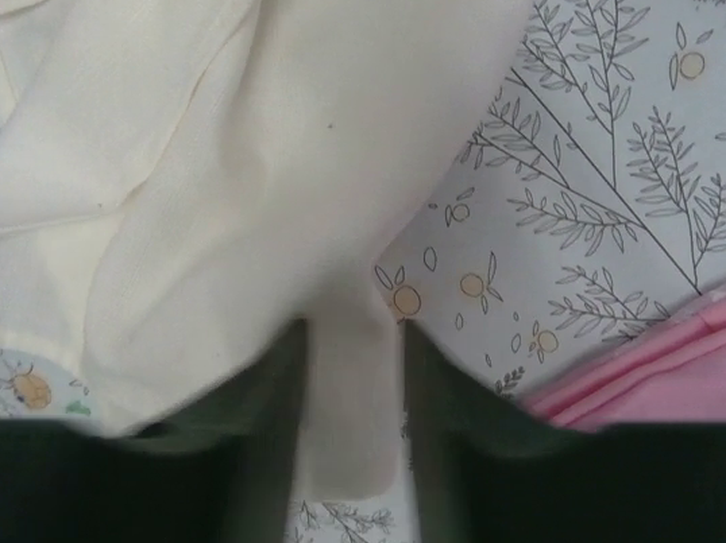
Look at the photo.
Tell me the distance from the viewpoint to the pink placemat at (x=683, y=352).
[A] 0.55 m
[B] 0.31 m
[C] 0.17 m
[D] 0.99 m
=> [C]
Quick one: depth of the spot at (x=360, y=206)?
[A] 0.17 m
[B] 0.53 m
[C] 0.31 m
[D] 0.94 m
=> [A]
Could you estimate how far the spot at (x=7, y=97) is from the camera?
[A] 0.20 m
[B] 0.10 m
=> [A]
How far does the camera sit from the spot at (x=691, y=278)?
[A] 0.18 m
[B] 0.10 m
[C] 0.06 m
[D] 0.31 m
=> [A]
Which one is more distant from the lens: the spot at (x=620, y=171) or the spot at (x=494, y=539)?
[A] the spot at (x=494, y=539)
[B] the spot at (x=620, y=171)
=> [B]
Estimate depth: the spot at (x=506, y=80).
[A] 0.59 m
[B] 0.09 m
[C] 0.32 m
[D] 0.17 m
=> [D]
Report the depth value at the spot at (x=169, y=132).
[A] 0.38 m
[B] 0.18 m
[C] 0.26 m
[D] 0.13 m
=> [B]
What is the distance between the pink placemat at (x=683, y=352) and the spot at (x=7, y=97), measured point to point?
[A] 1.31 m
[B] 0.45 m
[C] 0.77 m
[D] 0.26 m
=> [D]
